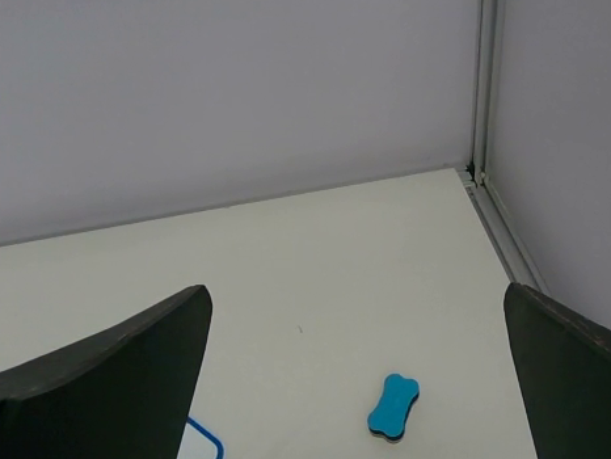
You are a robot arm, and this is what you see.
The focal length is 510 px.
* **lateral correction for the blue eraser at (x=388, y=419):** right
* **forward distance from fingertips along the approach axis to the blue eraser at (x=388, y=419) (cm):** 11.8
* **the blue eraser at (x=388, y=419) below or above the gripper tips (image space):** below
